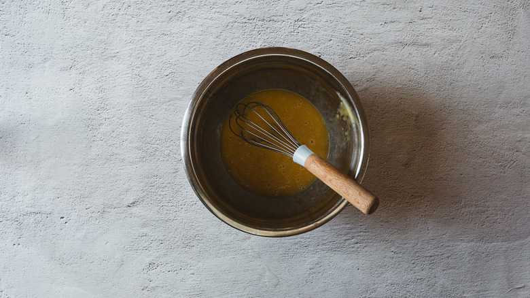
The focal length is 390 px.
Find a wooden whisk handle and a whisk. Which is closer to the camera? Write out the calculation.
Wooden whisk handle: at (342, 184), depth ≈ 44.1 cm
Whisk: at (285, 143), depth ≈ 54.0 cm
Depths: 44.1 < 54.0
Closer: wooden whisk handle
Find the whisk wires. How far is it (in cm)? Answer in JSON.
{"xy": [263, 128], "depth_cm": 55.1}
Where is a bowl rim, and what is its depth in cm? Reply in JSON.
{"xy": [200, 94], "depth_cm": 47.5}
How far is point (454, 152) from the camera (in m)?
0.579
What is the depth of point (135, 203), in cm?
57.5
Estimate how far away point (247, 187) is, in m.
0.550
